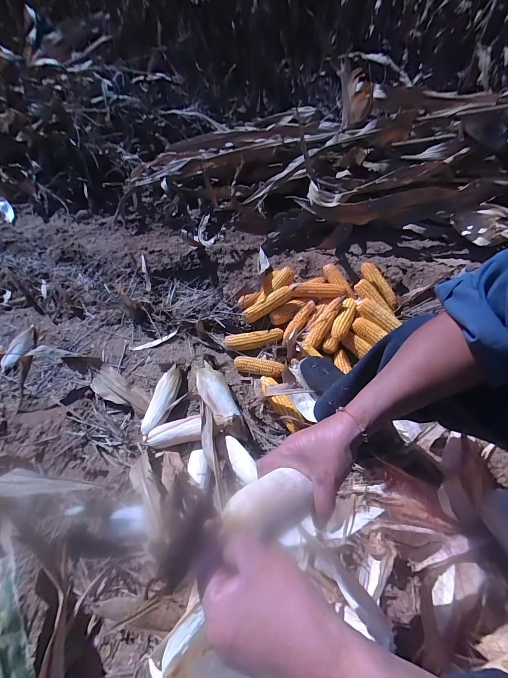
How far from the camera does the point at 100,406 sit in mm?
846

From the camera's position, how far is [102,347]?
0.99 m

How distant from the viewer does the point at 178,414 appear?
837mm

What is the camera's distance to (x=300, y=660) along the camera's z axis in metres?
0.17

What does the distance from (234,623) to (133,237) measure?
1392 millimetres

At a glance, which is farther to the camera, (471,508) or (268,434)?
(268,434)

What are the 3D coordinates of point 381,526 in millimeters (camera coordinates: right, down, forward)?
(226, 333, 519)

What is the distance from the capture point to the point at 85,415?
2.704 feet

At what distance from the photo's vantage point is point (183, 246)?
1.16m

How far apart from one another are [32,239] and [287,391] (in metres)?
1.43

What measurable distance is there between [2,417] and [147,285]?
603 mm

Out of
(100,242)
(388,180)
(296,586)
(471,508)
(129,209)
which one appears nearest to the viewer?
(296,586)

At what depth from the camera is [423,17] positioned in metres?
1.77

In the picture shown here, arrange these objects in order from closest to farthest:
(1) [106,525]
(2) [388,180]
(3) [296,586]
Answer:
(3) [296,586] < (1) [106,525] < (2) [388,180]

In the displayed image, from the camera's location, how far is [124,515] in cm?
64.5

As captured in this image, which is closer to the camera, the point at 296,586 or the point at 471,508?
the point at 296,586

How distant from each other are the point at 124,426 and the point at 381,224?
1049 mm

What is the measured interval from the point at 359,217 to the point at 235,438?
2.600 ft

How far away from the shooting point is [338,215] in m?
0.95

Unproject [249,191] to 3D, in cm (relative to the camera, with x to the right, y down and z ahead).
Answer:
(-1.8, -62.0, 122.9)

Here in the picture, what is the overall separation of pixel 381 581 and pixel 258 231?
3.557ft

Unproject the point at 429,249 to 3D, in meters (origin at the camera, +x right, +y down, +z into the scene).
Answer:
(0.618, -0.314, 1.027)
